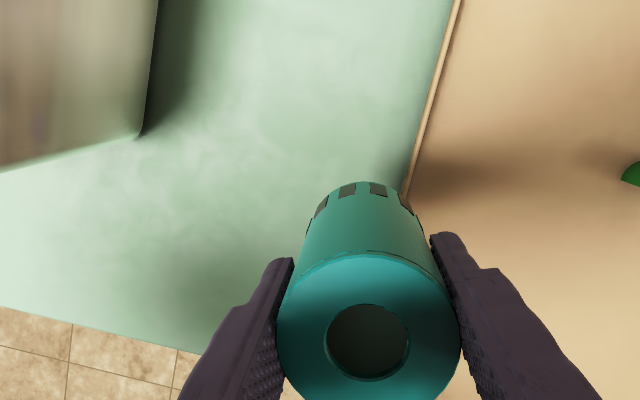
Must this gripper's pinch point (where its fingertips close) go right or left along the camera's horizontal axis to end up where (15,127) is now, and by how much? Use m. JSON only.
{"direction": "left", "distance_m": 0.163}

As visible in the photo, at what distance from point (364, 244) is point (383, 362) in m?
0.058

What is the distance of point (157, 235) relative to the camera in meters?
0.393

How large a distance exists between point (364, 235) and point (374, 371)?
2.16 inches

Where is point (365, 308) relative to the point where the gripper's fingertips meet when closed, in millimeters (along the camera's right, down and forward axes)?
(3, 21, 23)

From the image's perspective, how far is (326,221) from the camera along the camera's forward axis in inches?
7.67

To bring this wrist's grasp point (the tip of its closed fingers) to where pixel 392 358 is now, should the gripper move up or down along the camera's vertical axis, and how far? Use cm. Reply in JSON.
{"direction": "down", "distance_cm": 3.0}

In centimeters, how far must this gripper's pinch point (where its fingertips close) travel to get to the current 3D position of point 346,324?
2.6

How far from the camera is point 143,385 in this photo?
4.567 ft

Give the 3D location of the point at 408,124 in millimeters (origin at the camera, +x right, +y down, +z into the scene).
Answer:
(66, -56, 356)

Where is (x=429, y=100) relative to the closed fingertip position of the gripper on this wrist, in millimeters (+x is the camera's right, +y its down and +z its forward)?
(58, -100, 131)

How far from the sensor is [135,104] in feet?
1.134

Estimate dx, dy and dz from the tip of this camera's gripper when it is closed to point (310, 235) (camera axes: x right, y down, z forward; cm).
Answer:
(-2.3, -1.6, -0.8)

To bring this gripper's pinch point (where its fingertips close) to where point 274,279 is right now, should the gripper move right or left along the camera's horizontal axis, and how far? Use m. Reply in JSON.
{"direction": "left", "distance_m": 0.036}

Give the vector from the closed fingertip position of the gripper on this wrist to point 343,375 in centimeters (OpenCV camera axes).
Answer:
(-1.2, 2.5, -5.3)

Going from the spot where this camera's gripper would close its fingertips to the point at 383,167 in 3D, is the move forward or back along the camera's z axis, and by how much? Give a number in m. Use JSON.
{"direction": "forward", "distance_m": 0.160}

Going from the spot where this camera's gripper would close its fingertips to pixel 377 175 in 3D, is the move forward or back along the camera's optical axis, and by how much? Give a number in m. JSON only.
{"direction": "forward", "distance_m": 0.162}

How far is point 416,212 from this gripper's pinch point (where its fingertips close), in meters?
0.172

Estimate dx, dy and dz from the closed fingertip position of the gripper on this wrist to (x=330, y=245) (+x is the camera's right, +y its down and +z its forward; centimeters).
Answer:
(-1.6, -1.5, -4.6)

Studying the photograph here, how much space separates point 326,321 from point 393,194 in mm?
103
